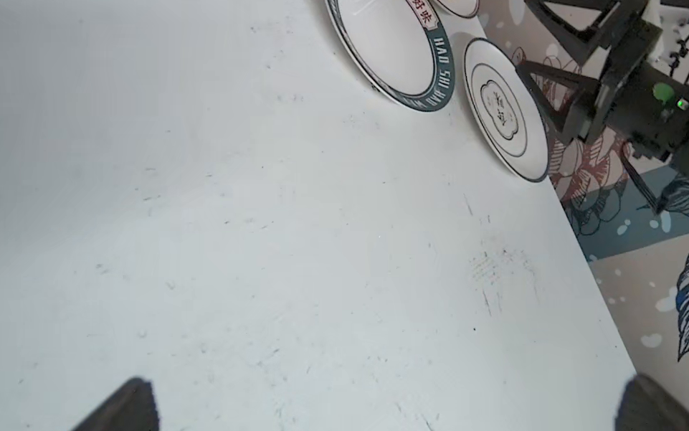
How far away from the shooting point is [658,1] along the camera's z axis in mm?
373

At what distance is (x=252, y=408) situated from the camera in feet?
0.896

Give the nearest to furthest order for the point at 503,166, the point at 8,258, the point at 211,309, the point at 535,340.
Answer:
the point at 8,258, the point at 211,309, the point at 535,340, the point at 503,166

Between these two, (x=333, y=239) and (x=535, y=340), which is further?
(x=535, y=340)

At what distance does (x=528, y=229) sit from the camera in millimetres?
541

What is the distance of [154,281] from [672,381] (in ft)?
2.255

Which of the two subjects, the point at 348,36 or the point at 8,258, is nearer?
the point at 8,258

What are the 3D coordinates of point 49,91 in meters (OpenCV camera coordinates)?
(-0.143, -0.058, 0.242)

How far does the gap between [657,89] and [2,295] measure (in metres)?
0.413

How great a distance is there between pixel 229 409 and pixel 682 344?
2.041ft

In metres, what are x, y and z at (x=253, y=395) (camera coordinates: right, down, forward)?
(-0.045, 0.084, 0.275)

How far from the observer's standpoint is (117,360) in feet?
0.774

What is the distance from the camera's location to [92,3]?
0.872ft

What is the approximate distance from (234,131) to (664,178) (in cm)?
55.4

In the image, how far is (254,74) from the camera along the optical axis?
0.331 metres

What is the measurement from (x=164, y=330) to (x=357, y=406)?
12.8cm

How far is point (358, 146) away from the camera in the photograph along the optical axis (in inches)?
15.12

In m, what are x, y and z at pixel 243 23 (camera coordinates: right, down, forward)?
(-0.072, -0.129, 0.337)

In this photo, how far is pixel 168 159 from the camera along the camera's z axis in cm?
27.4

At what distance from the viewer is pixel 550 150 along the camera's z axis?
670mm

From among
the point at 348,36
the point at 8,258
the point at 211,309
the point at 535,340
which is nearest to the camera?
the point at 8,258

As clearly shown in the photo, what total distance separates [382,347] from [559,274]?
31.0 cm

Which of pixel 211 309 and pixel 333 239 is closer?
pixel 211 309
